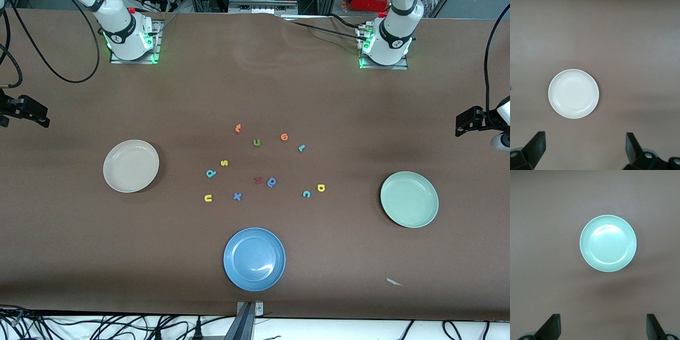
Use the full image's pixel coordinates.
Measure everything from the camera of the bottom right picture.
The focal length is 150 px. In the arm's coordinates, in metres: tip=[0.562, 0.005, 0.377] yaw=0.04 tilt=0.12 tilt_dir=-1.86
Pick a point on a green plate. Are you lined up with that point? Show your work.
Green plate: at (608, 243)
Spot straight below the gripper: (614, 257)
Gap right in the image ~ -0.019 m
Gap up in the image ~ 0.052 m
Image right, in the arm's axes = (cos(yaw), sin(yaw)) = (cos(0.04), sin(0.04)) = (0.999, 0.040)
Image up, in the arm's axes = (-sin(yaw), cos(yaw)) = (-0.040, 0.999)
Move = gap right * image right + gap up * image up = -0.019 * (0.999, 0.040) + 0.052 * (-0.040, 0.999) = (-0.021, 0.051) m
Goal = tip + move = (0.562, 0.005) + (-0.021, 0.051) = (0.541, 0.056) m
Distance to move = sqrt((-0.021)**2 + 0.051**2) = 0.055 m
Lined up (within 0.02 m)? 0.055 >= 0.02, so no
